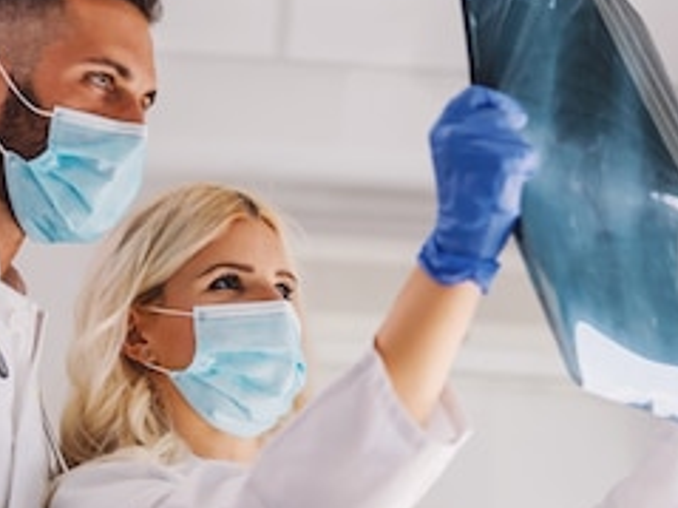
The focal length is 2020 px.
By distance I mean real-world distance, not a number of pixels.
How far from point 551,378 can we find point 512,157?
3.40m

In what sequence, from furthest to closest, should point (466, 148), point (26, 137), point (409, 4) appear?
point (409, 4), point (26, 137), point (466, 148)

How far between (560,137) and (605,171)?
2.3 inches

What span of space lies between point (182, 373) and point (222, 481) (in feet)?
1.10

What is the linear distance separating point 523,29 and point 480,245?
23 centimetres

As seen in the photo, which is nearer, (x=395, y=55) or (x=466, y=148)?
(x=466, y=148)

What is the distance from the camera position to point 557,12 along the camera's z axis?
1.59m

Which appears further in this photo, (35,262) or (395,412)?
(35,262)

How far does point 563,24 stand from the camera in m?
1.59

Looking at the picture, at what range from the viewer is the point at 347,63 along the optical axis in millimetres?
4594

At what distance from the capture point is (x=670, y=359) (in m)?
1.59

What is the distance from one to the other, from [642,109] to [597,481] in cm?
310

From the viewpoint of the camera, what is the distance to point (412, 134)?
4.56 m

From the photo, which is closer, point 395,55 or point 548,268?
point 548,268

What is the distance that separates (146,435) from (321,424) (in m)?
0.56

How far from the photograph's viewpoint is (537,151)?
147 centimetres

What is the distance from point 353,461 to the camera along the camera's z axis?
139cm

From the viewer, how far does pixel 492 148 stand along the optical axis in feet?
4.53

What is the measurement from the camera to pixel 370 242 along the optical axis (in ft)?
15.6

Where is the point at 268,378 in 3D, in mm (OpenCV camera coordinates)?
(-68, 120, 1941)

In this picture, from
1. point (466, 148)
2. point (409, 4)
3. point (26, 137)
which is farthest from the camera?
point (409, 4)

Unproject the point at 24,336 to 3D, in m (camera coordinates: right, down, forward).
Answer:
(-0.29, 0.08, 1.86)

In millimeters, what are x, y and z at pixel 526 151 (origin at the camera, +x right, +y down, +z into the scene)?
(129, -70, 1393)
